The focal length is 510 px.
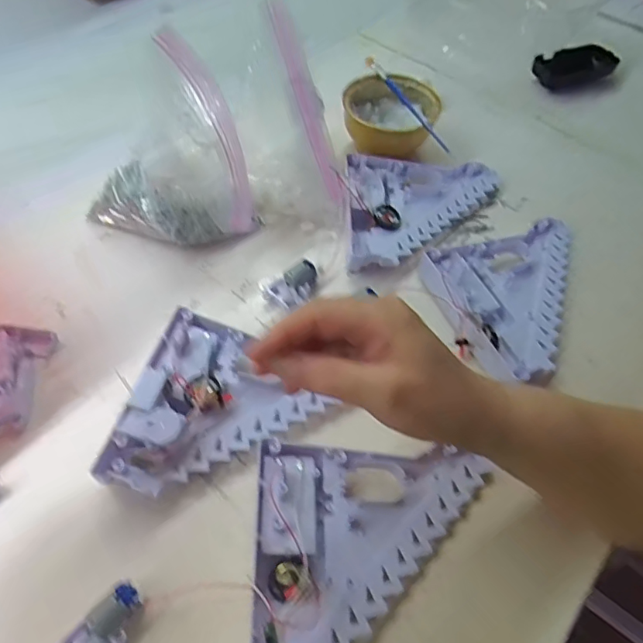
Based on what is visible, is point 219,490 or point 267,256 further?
point 267,256

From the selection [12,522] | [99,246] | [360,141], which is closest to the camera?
[12,522]

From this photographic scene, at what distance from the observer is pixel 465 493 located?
0.34 m

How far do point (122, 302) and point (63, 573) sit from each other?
8.21 inches

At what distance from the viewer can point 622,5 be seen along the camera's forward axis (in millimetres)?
754

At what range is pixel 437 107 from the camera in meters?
0.53

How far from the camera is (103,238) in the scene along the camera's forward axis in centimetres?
47.3

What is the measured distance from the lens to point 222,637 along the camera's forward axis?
0.29 meters

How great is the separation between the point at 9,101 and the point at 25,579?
708 millimetres

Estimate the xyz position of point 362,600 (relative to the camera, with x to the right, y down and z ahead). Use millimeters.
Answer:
(24, 163, 300)

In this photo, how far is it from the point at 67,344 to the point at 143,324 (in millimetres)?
59

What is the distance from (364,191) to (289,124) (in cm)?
9.3

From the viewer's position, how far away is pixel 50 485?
0.35 m

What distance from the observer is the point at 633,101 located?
2.436 ft

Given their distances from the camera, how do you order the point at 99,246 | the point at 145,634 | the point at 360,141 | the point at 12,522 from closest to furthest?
the point at 145,634 → the point at 12,522 → the point at 99,246 → the point at 360,141

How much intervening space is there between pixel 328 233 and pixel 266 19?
19.1 centimetres

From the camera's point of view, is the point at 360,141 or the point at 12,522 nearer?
the point at 12,522

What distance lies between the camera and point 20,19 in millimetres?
722

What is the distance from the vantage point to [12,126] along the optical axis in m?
0.76

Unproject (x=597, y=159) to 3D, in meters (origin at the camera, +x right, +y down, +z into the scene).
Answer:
(0.310, -0.182, 0.577)

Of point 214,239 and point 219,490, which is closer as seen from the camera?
point 219,490

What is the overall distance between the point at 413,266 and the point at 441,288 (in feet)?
0.17

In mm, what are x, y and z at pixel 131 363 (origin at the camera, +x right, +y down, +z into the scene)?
(-148, 33, 401)
